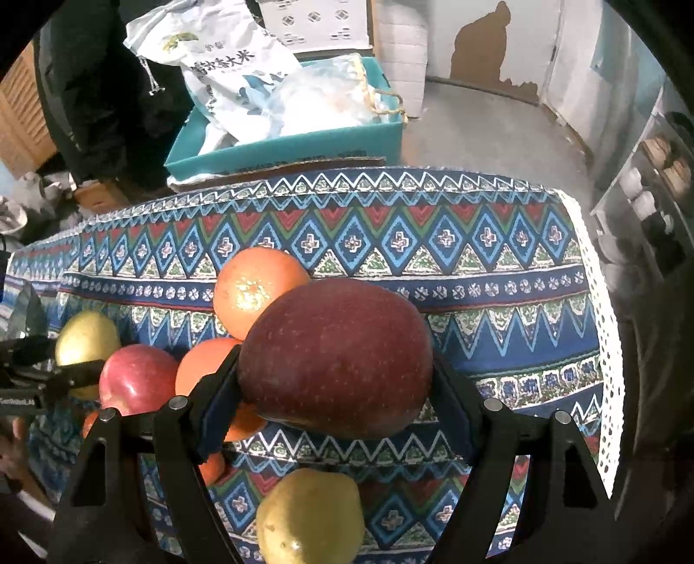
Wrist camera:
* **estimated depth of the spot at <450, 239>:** 0.195 meters.
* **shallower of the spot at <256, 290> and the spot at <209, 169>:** The spot at <256, 290>.
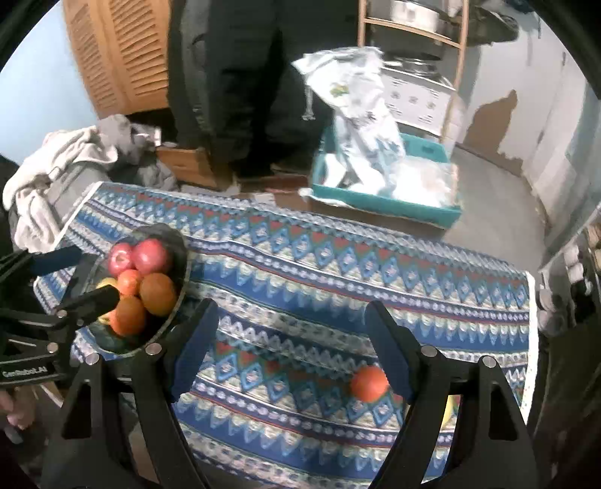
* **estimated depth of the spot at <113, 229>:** 0.435 meters.
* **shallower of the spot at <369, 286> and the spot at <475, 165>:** The spot at <369, 286>.
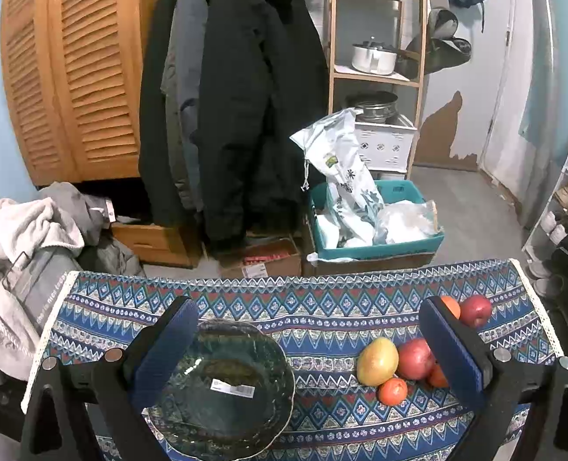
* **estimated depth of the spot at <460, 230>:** 1.180 meters.
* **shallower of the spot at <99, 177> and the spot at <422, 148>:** The spot at <99, 177>.
